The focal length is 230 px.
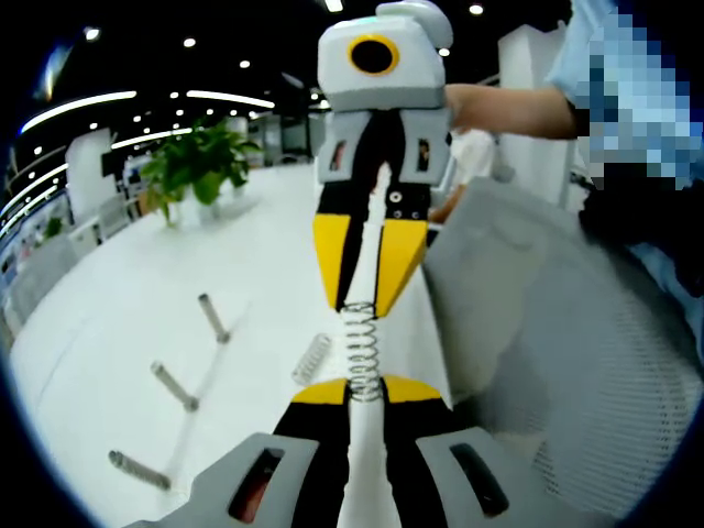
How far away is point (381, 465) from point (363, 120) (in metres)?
0.228

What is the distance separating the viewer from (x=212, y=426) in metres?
0.128

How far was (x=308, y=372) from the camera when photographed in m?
0.179

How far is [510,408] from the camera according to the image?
0.443 feet

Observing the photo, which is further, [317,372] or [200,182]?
[200,182]

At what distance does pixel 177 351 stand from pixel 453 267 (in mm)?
339

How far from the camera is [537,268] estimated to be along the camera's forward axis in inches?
6.63

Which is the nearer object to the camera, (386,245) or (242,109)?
(386,245)

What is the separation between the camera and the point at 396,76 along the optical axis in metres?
0.095

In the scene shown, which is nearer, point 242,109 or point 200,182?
point 200,182

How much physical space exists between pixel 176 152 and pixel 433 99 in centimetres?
59.2

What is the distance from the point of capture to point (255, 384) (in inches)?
6.72

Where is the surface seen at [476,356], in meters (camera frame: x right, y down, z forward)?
(0.110, 0.081, 0.188)

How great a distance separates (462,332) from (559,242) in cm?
13.3

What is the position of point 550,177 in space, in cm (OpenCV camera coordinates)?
(143.0, -68.7, 121.0)

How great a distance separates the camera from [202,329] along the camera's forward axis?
0.723 feet

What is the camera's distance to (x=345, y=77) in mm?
102

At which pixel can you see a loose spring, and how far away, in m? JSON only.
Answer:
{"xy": [310, 359], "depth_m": 0.187}
